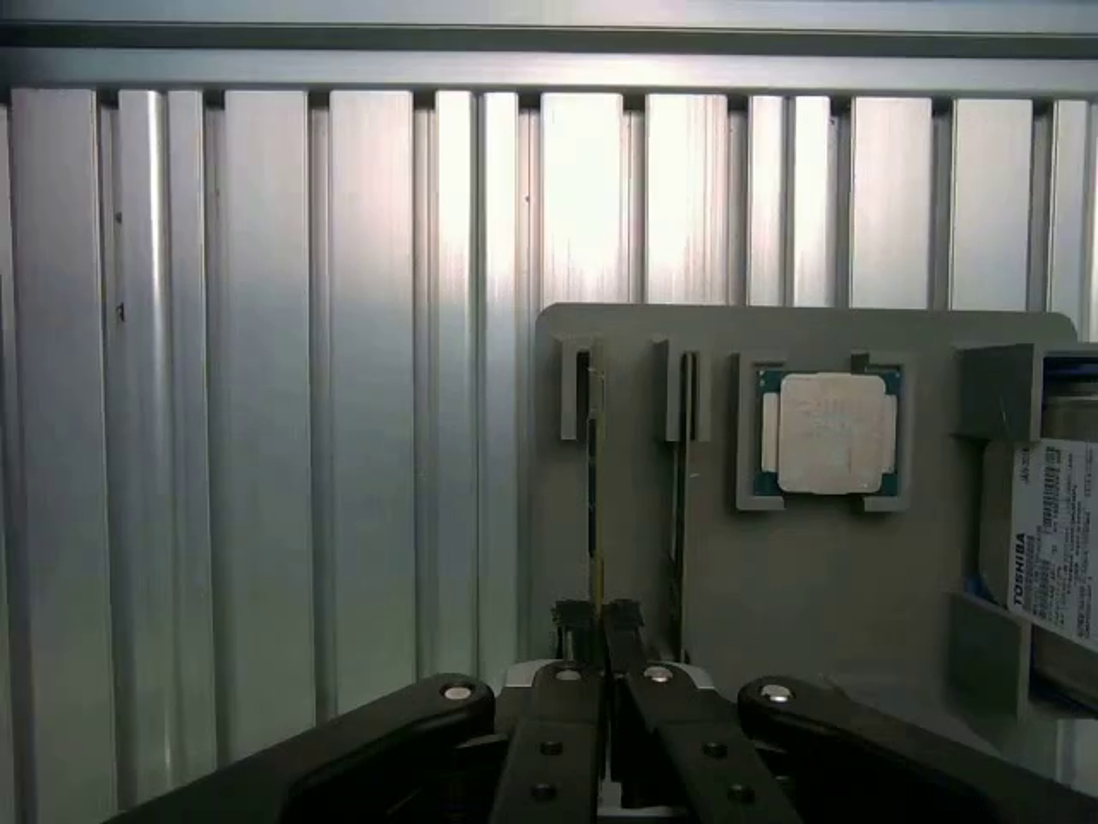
**Question:** Tell me the width of the square silver CPU chip in the real world. Measure in centimetres. Tell me briefly.
**Answer:** Looks like 3.9 cm.

**Question:** How far apart, point to point, are the grey holder tray at column 790, row 582 and the hard drive at column 1050, row 533? Measure in centimetres. Tell me briefly.
**Answer:** Estimated: 8.5 cm.

**Question:** Need the farther of the hard drive and the grey holder tray from the camera. Tell me briefly.
**Answer:** the grey holder tray

**Question:** How far does the camera sit from the square silver CPU chip? Measure in centimetres. Answer in a sentence.
**Answer:** The square silver CPU chip sits about 24.1 cm away.

